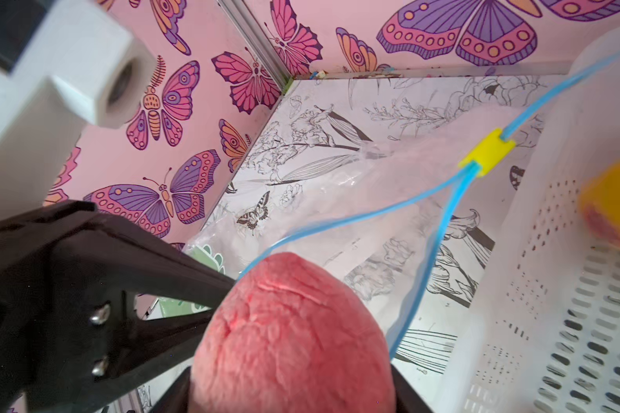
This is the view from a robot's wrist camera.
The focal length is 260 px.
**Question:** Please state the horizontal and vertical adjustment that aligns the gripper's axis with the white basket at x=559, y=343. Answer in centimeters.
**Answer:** right by 22.3 cm / down by 8.7 cm

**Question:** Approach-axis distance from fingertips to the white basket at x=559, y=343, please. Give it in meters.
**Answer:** 0.096 m

